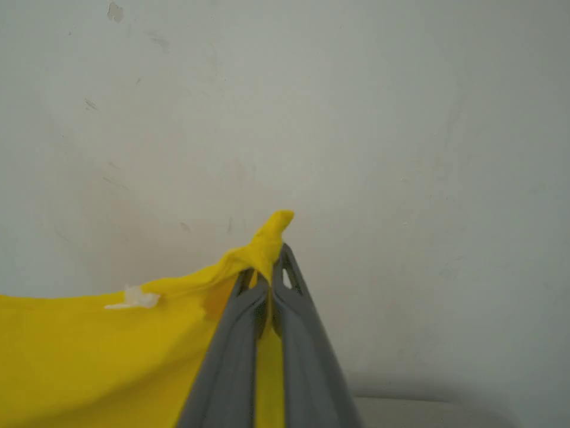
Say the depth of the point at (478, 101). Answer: 28.3 centimeters.
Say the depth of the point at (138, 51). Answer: 28.1 centimeters.
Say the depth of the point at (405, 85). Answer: 28.1 centimeters.
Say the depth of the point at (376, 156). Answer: 31.8 centimeters.
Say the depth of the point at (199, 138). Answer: 32.1 centimeters.
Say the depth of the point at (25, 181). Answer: 36.8 centimeters.
